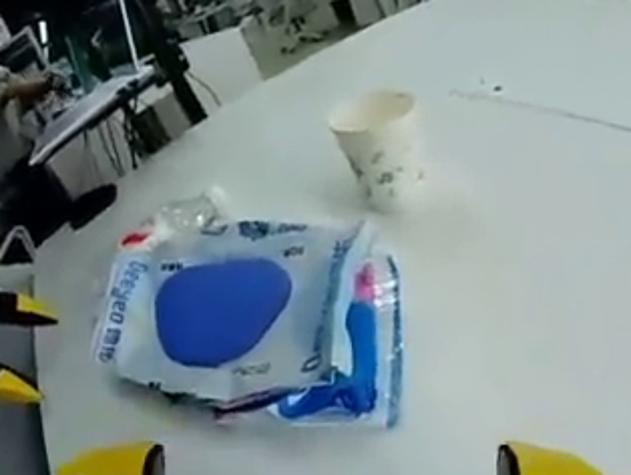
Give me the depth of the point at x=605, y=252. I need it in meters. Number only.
0.230
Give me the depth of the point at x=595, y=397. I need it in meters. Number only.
0.169
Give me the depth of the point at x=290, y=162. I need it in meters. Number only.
0.490
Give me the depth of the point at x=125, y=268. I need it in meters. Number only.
0.320
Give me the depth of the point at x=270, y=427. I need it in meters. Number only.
0.232
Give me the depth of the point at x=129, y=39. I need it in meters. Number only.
0.604
